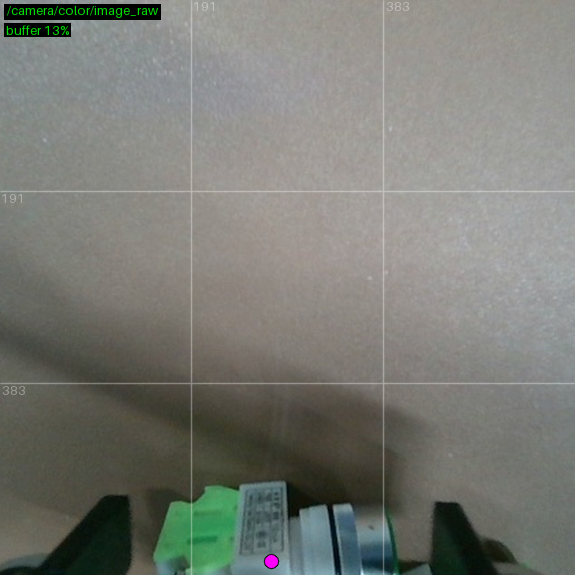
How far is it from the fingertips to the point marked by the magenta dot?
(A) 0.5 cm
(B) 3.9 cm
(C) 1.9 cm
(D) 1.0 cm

B

